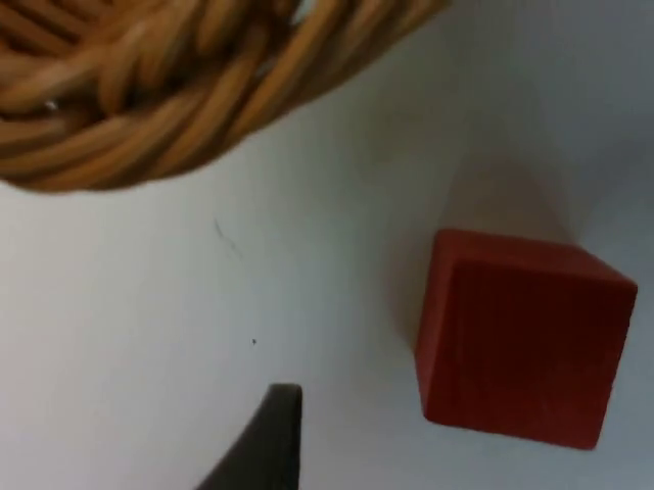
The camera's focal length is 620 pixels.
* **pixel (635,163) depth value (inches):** 8.3
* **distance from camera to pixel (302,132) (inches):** 8.5
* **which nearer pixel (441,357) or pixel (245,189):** pixel (441,357)
